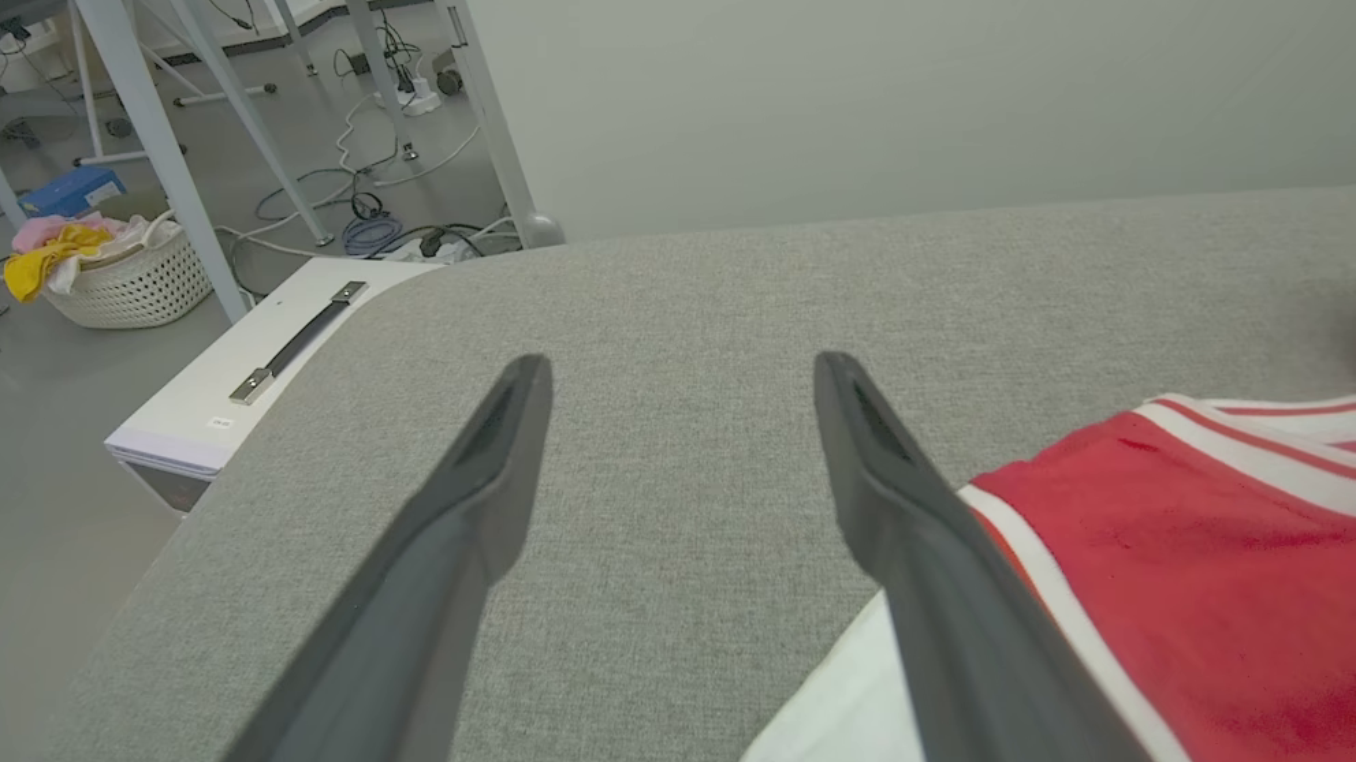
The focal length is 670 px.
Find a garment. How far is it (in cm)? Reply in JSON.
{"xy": [82, 238], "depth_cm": 113.9}
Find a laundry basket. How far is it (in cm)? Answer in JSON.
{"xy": [137, 292], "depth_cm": 109.0}
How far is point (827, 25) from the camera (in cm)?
53.4
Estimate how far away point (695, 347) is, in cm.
31.9
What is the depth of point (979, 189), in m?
0.605
